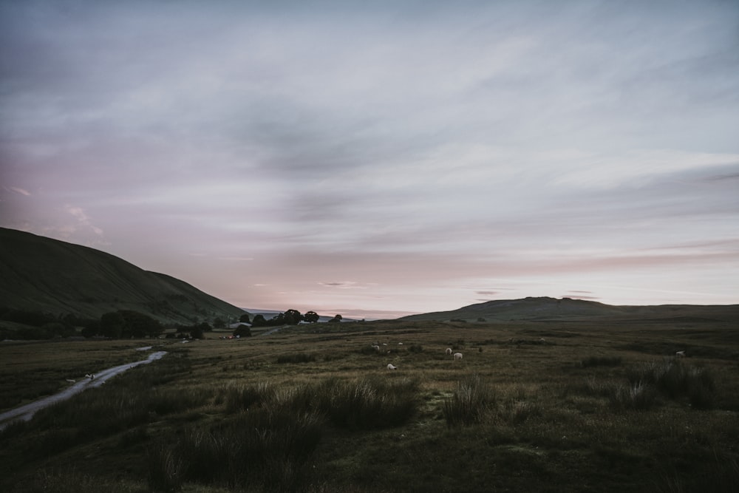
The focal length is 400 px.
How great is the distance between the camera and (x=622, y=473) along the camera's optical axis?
7.55 meters

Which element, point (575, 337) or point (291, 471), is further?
point (575, 337)

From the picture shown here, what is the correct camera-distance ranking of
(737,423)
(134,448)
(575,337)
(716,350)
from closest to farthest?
1. (737,423)
2. (134,448)
3. (716,350)
4. (575,337)

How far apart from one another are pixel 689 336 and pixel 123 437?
7932cm

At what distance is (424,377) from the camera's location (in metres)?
20.6

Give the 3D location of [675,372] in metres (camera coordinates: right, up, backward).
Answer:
(10.96, -4.50, -14.27)

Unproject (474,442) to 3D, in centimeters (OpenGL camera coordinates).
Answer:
(246, -457, -929)

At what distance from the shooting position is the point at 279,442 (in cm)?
896

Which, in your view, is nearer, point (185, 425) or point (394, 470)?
point (394, 470)

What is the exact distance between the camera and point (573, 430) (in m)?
9.52

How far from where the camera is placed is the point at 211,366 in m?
36.7

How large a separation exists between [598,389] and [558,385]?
9.09ft

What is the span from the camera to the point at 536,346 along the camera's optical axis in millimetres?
45125

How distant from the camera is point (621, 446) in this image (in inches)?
331

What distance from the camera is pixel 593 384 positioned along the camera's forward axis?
14773 mm

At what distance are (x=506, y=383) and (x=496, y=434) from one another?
9401 mm

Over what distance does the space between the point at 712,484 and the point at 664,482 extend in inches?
25.1

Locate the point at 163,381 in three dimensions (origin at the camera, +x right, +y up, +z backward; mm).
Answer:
(-14402, -9463, -27844)

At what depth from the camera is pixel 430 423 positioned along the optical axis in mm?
11273

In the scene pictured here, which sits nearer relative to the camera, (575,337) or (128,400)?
(128,400)

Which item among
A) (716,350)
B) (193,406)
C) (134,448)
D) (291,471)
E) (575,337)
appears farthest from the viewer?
(575,337)

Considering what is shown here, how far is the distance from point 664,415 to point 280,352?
40414 mm

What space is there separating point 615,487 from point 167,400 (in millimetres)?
15333
